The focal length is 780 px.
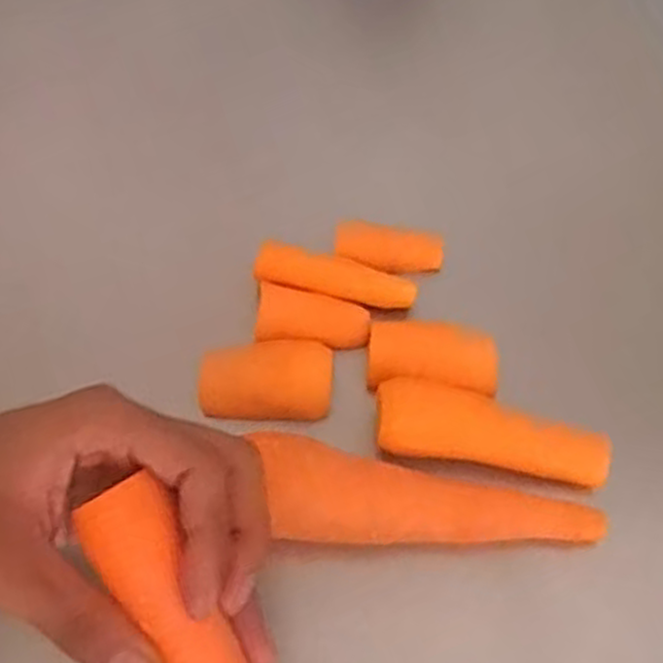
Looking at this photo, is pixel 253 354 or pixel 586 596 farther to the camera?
pixel 586 596

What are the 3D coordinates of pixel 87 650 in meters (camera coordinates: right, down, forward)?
(-0.078, 0.101, 0.256)

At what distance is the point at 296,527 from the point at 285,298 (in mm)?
127

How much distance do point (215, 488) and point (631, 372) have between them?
86.1 cm

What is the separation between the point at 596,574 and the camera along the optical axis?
3.253 feet

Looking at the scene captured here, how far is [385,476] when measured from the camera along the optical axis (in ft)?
1.184

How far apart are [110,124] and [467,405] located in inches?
35.30

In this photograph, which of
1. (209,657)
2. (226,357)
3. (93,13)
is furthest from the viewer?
(93,13)

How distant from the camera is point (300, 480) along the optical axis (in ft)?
1.145

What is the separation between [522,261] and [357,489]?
2.380 ft

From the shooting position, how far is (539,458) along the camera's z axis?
1.232ft

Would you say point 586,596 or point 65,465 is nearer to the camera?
point 65,465

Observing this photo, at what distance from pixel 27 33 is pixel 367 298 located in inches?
32.19

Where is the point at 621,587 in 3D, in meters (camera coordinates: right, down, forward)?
(0.348, 0.305, 0.974)

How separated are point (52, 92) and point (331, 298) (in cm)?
80.0

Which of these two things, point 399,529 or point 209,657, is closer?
point 209,657

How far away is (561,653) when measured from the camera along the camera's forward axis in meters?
0.961

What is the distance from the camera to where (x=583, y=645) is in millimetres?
959

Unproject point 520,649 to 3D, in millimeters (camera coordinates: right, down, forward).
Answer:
(227, 380, 980)

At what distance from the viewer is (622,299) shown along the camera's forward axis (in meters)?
0.996

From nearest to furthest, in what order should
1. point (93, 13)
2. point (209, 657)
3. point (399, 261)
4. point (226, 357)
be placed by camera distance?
point (209, 657), point (226, 357), point (399, 261), point (93, 13)

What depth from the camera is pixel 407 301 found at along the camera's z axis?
0.425 metres

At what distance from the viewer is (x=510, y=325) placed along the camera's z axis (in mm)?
1047
